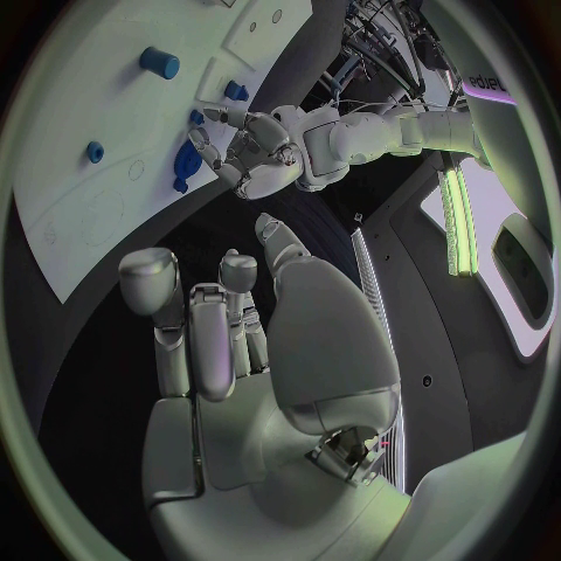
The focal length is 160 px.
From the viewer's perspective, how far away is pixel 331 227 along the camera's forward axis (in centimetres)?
224.6

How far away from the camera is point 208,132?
0.707ft

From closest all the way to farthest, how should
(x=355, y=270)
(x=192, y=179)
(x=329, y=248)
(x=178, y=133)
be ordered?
1. (x=178, y=133)
2. (x=192, y=179)
3. (x=329, y=248)
4. (x=355, y=270)

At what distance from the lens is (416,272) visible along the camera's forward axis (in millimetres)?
1407

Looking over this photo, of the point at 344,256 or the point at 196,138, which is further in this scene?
the point at 344,256

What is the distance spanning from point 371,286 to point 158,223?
2.32 m

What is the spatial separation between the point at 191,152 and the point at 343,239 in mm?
2559

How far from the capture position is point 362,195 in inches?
99.09

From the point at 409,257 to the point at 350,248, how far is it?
1.05 meters

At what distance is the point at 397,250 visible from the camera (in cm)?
178.3

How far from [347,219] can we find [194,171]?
10.119 feet

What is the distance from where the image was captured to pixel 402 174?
2.15 m

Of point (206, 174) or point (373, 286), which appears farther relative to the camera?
point (373, 286)

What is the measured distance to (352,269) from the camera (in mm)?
2197

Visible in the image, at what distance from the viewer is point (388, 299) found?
1.62 m

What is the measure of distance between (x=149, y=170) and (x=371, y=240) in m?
2.88

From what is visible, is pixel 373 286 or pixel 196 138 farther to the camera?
pixel 373 286

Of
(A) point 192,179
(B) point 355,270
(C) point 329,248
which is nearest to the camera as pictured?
(A) point 192,179

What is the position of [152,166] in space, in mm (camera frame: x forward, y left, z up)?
(153, 169, 123)

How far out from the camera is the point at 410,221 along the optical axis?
5.760 feet

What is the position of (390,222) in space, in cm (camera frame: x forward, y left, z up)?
(210.7, -186.4, 74.3)

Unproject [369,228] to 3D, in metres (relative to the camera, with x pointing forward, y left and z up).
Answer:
(2.517, -1.697, 0.744)

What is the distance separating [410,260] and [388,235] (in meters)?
0.62
